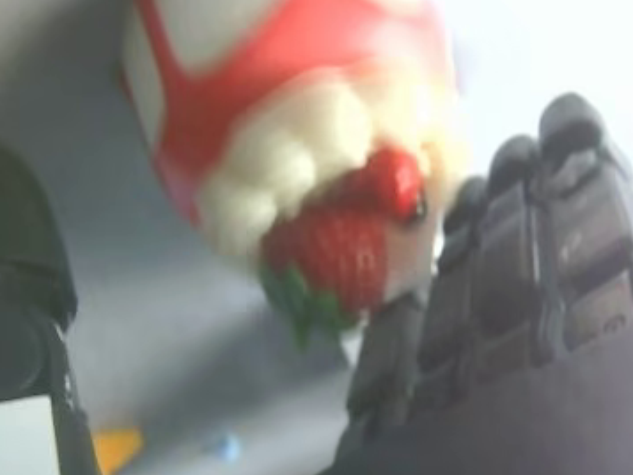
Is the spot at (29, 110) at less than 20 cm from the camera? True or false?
True

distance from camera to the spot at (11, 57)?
Its depth is about 12.6 cm.

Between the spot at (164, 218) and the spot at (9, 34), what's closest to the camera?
the spot at (9, 34)

